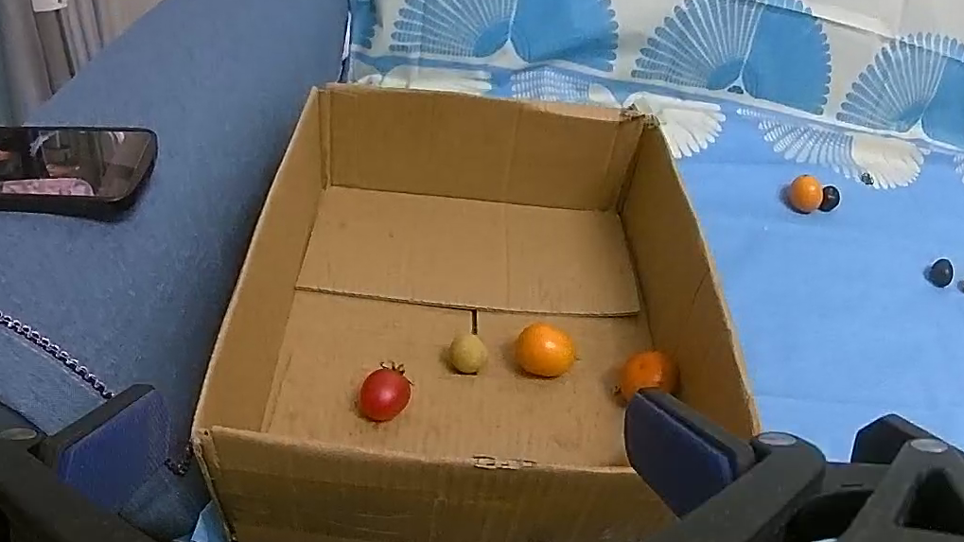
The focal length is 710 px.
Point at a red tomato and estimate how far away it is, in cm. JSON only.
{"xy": [385, 393], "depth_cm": 43.0}
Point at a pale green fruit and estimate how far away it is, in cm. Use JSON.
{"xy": [466, 352], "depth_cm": 46.9}
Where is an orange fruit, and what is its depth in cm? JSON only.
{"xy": [805, 193], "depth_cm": 65.3}
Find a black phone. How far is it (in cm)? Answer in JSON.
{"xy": [34, 173], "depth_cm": 38.8}
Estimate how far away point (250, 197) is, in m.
0.503
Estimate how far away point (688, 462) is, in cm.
10.7
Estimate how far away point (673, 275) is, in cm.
47.4
